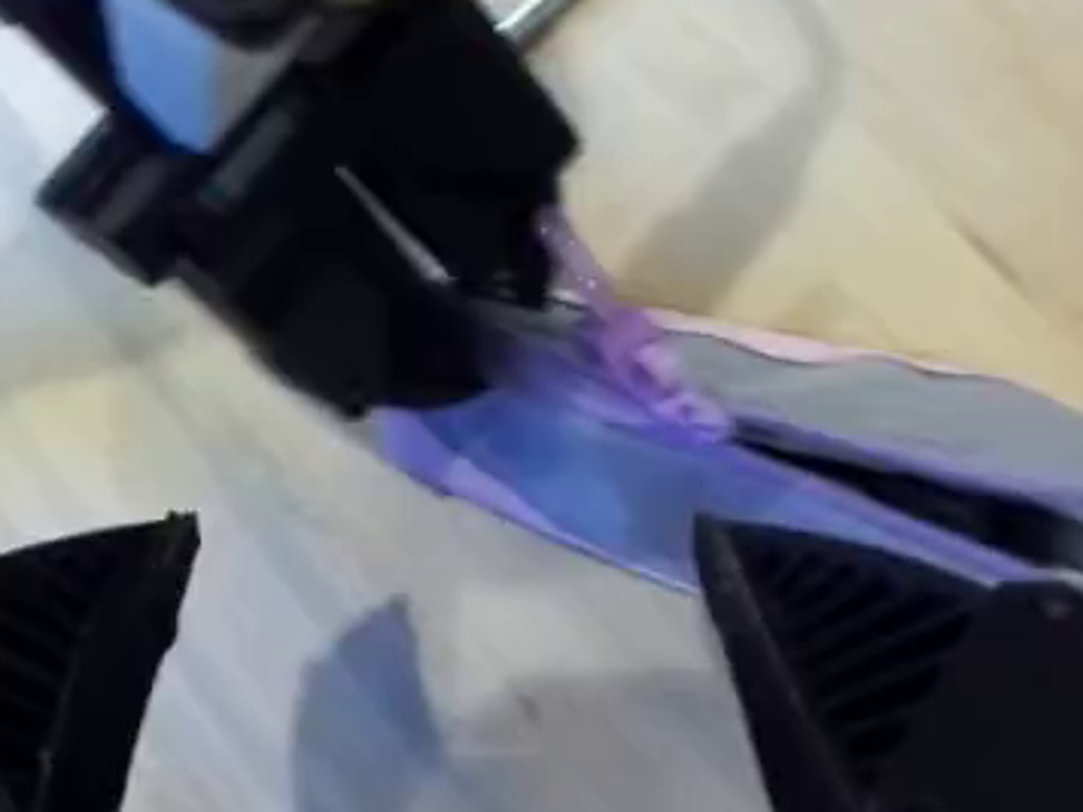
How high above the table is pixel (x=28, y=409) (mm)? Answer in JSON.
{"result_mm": 0}
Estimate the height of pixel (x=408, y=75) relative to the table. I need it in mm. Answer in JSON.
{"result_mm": 151}
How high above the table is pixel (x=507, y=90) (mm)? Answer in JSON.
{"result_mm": 130}
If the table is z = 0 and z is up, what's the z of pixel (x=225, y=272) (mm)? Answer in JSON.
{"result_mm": 162}
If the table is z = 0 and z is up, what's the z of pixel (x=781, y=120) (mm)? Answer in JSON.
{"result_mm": 0}
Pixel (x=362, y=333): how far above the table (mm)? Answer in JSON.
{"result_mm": 124}
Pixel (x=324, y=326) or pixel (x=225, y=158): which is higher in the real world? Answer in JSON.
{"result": "pixel (x=225, y=158)"}
